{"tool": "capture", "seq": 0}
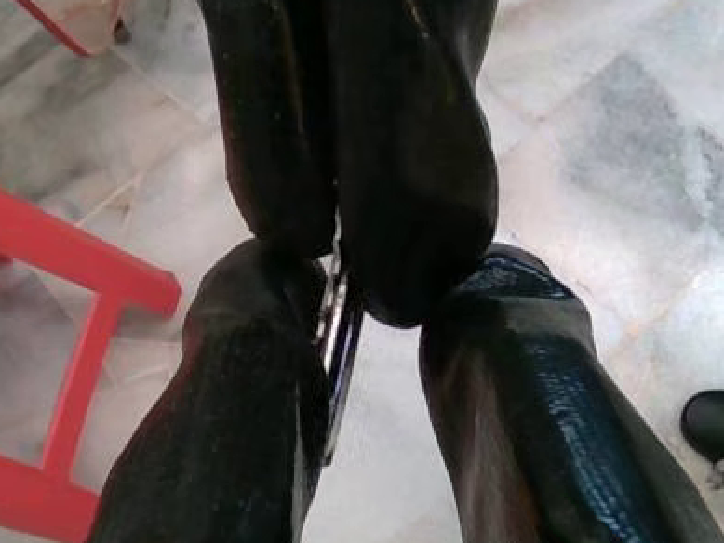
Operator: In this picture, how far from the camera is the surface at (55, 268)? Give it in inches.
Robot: 28.9 inches
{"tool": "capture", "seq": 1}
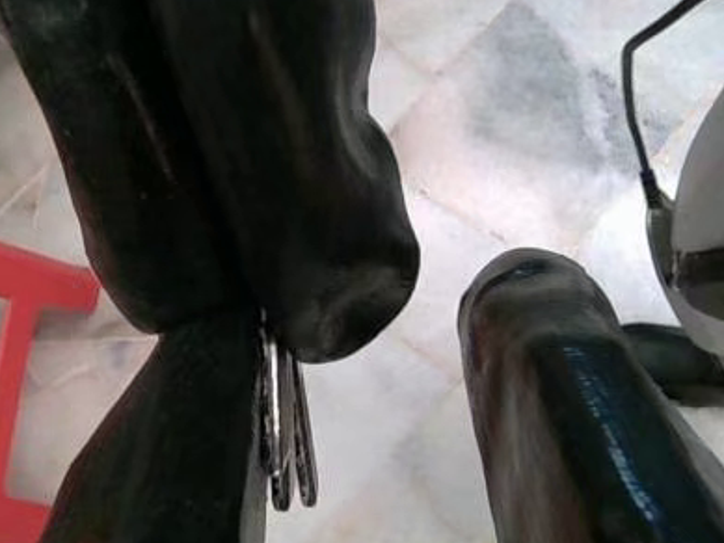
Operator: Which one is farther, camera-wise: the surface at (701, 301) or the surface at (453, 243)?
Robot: the surface at (453, 243)
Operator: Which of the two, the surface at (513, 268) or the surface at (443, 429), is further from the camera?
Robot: the surface at (443, 429)
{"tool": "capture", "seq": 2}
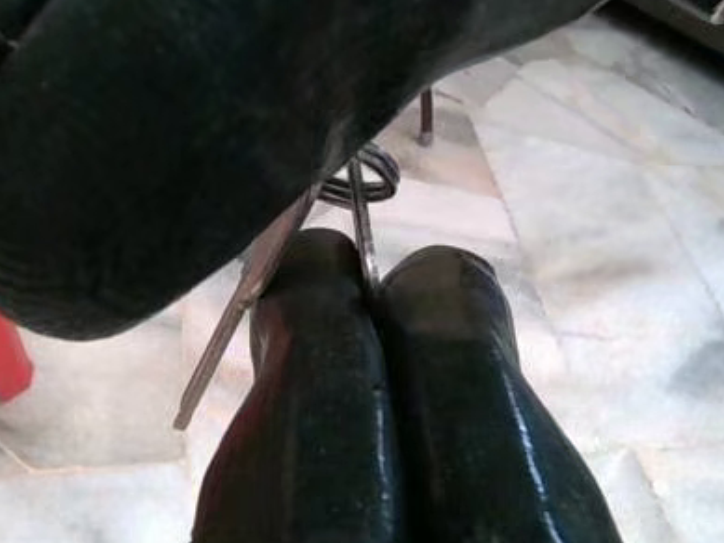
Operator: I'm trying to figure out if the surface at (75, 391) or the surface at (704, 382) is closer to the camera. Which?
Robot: the surface at (75, 391)
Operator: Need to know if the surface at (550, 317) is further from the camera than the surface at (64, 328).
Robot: yes
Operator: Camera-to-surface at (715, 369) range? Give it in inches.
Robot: 44.3 inches
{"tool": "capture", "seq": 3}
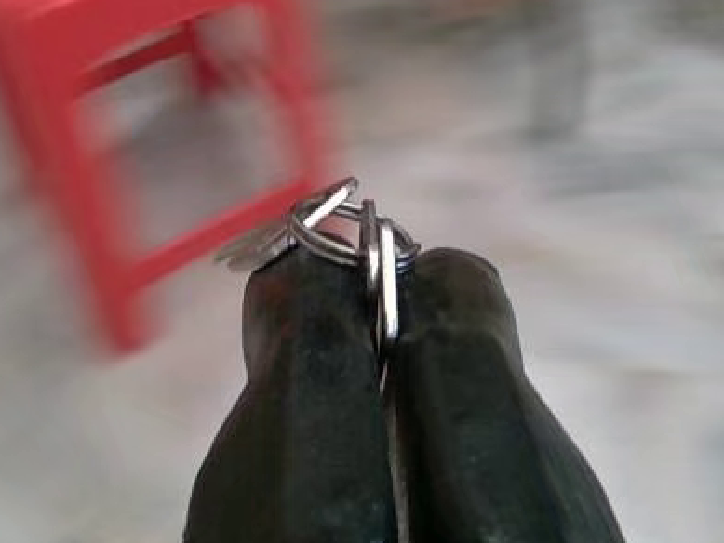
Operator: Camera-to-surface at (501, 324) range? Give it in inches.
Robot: 3.1 inches
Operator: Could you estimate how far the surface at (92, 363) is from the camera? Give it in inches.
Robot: 32.3 inches
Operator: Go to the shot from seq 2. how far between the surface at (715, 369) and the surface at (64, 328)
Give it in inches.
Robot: 46.9 inches
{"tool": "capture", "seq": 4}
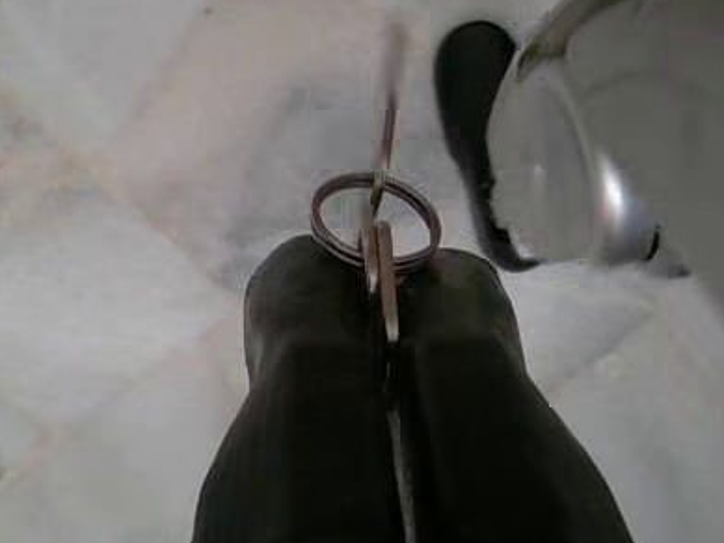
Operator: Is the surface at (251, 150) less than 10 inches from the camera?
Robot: no
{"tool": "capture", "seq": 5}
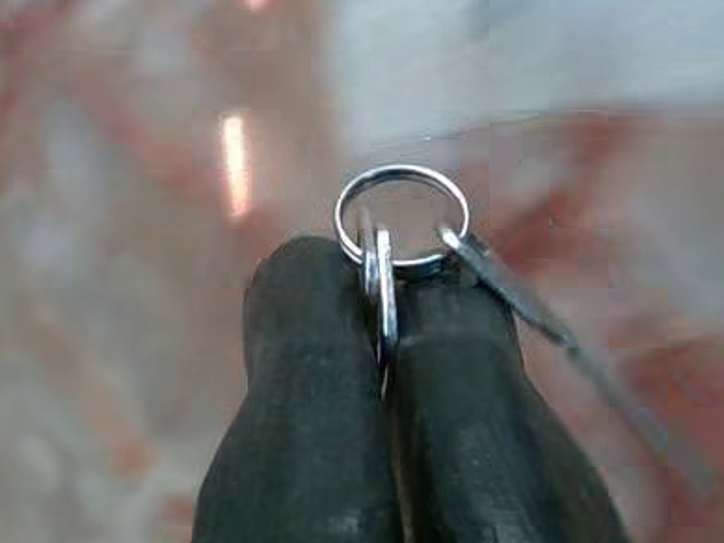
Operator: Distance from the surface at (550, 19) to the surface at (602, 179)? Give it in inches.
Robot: 1.4 inches
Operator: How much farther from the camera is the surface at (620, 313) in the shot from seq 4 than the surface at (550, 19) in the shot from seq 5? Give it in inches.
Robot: 17.8 inches
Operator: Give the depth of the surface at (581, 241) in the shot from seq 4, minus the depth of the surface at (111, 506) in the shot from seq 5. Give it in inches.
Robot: -1.8 inches
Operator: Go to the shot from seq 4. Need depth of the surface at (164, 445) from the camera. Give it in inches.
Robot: 26.5 inches
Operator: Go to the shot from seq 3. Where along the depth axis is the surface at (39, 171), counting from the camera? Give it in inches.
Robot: 27.7 inches
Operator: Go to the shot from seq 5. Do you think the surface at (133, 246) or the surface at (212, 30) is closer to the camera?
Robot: the surface at (212, 30)
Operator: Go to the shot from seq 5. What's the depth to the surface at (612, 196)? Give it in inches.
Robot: 6.5 inches
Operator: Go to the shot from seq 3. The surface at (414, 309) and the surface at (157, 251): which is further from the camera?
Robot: the surface at (157, 251)
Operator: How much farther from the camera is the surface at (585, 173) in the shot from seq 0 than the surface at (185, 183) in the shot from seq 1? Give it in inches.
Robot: 29.3 inches
